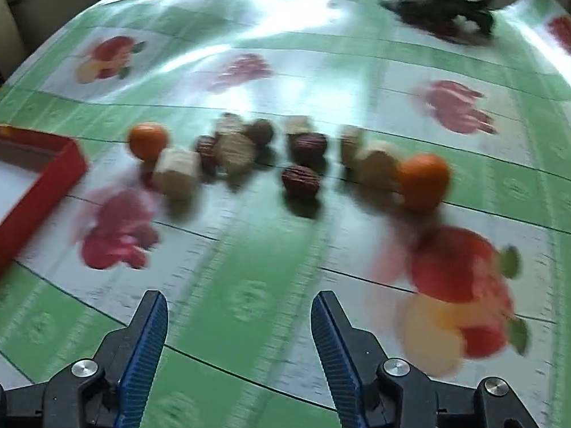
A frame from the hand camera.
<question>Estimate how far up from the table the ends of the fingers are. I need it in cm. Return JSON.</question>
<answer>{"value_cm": 4.1}</answer>
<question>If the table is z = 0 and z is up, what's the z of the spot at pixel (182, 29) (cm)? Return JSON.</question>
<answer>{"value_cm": 1.9}</answer>
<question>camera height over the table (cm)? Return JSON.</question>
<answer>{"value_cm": 16.0}</answer>
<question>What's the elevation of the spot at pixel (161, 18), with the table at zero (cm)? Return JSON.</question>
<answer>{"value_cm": 3.5}</answer>
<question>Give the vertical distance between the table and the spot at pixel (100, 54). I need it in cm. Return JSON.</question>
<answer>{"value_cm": 2.4}</answer>
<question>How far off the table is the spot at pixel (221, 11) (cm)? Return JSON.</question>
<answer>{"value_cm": 2.3}</answer>
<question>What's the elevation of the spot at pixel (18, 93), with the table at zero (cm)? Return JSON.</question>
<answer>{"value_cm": 2.0}</answer>
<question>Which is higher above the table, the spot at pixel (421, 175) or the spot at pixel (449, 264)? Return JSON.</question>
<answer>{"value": "spot at pixel (421, 175)"}</answer>
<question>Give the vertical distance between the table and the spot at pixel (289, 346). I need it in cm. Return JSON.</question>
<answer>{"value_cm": 0.0}</answer>
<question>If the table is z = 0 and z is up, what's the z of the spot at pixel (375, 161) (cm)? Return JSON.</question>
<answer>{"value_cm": 2.0}</answer>
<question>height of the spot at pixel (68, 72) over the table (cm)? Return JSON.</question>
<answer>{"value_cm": 2.0}</answer>
